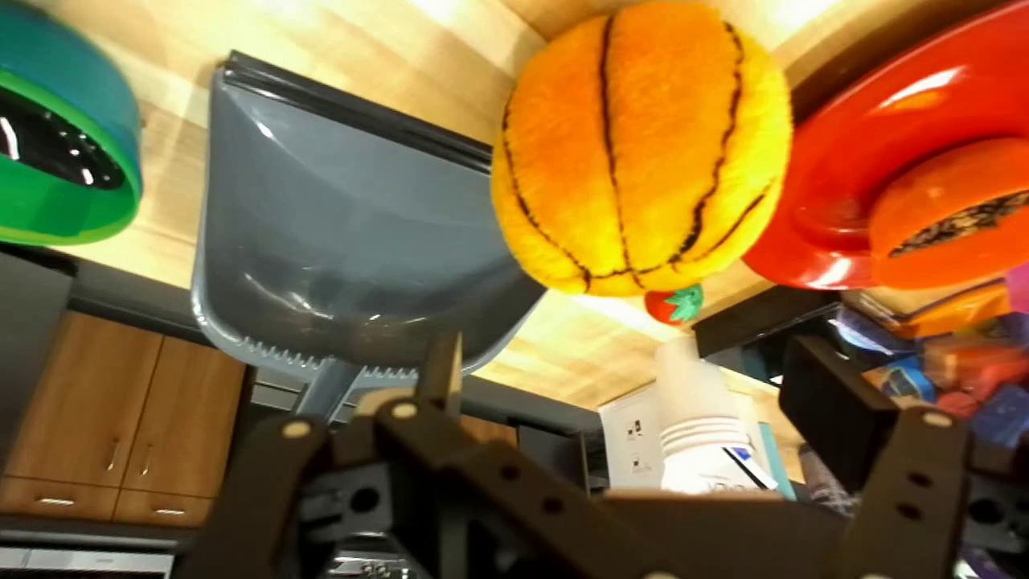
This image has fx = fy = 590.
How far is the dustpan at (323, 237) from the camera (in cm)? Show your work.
Actual span ≈ 21.6 cm
Opposite edges: (204, 193), (530, 313)
Span in pixels = √((530 − 204)² + (313 − 193)²) = 347 px
Depth = focal length × actual span ÷ span in pixels = 590 × 21.6 ÷ 347 = 36.7 cm
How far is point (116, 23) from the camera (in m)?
0.255
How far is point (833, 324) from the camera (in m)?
0.491
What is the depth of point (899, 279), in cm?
41.0
